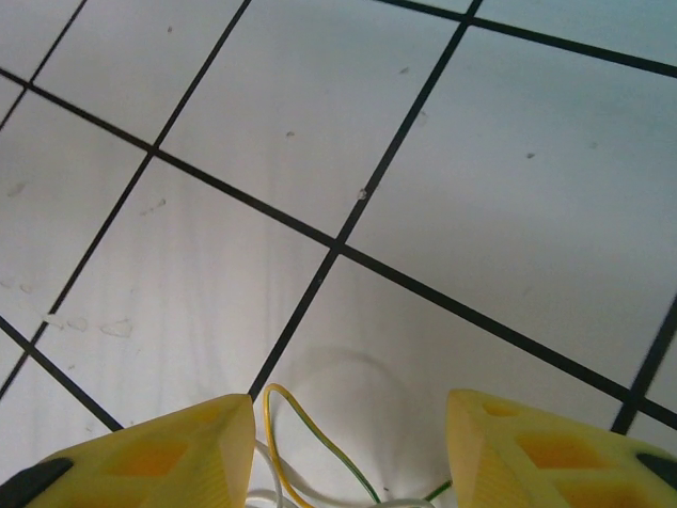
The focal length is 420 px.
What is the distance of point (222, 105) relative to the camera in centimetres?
18.3

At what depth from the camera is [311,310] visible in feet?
0.49

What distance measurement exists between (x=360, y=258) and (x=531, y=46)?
9.7 cm

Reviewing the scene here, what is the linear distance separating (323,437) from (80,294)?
12.1 cm

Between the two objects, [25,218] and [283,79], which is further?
[25,218]

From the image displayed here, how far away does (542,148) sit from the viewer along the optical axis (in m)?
0.14

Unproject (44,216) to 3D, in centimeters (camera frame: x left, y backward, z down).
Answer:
(13.8, -19.6, -1.8)

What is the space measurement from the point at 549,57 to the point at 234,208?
0.13 meters

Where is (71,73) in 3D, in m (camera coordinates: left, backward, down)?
(0.138, -0.216, -0.093)

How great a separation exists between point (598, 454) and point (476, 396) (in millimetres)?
24

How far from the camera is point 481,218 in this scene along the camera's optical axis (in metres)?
0.14

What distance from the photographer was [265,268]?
15.7 cm

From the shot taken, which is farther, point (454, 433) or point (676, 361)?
point (676, 361)

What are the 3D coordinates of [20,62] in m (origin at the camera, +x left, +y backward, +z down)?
(0.174, -0.230, -0.105)

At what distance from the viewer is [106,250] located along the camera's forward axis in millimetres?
180

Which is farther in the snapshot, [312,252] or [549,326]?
[312,252]

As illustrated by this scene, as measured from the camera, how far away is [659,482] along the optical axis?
56 millimetres

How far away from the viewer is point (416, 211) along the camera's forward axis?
146mm

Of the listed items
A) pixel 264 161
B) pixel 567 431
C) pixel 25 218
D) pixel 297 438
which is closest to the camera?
pixel 567 431

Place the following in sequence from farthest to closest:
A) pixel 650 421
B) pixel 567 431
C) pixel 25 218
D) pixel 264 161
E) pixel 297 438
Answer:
1. pixel 25 218
2. pixel 264 161
3. pixel 297 438
4. pixel 650 421
5. pixel 567 431

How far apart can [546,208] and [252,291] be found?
0.343 feet

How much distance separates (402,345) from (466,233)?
0.04 metres

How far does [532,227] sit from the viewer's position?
0.441ft
